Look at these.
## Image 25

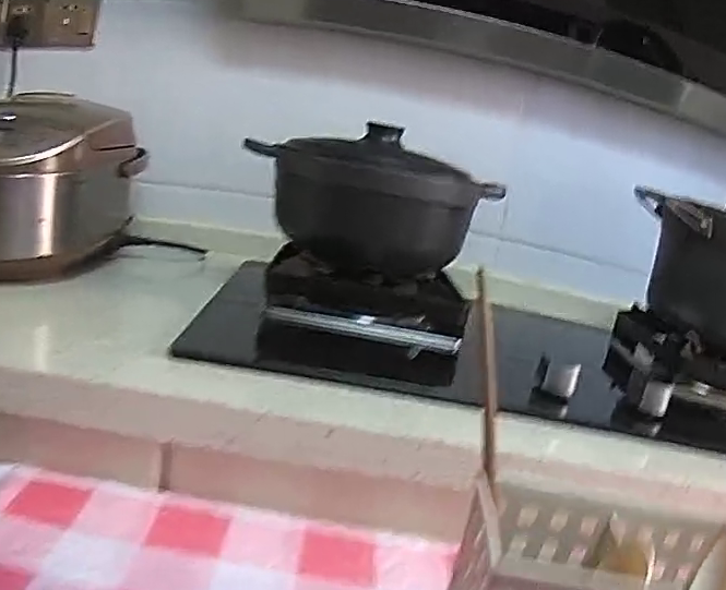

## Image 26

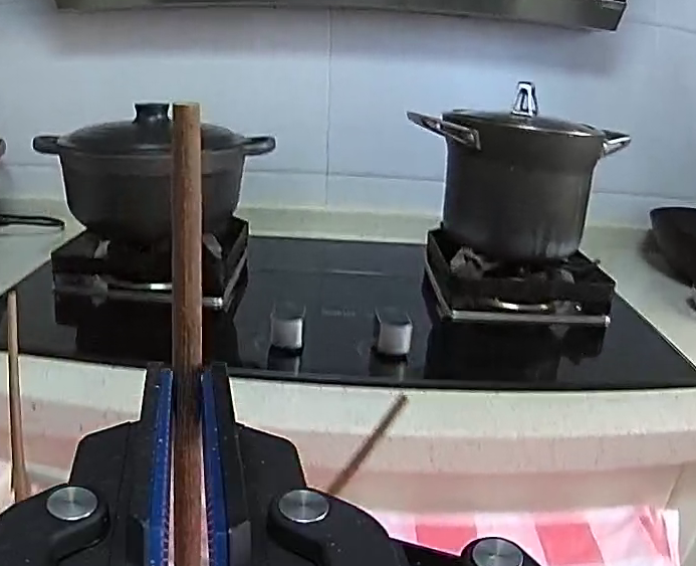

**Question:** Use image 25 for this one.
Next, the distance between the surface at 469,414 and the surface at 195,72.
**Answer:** 72.4 cm.

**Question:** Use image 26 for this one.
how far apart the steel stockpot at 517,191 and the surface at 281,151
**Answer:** 46.7 cm.

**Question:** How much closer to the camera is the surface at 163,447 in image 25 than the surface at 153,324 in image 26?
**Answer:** 13.6 cm.

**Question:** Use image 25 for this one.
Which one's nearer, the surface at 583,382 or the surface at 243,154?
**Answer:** The surface at 583,382.

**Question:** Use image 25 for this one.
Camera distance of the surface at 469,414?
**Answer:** 54.7 cm.

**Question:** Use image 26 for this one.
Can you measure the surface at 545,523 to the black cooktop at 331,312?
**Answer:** 33.2 cm.

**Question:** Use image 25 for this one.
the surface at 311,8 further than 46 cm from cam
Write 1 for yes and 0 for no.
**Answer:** 1

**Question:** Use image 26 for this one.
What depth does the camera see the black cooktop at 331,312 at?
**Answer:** 70.2 cm.

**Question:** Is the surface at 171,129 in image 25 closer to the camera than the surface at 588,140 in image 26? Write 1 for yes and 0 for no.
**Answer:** 0

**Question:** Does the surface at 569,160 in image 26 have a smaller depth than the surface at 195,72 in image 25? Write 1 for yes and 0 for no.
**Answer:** 1

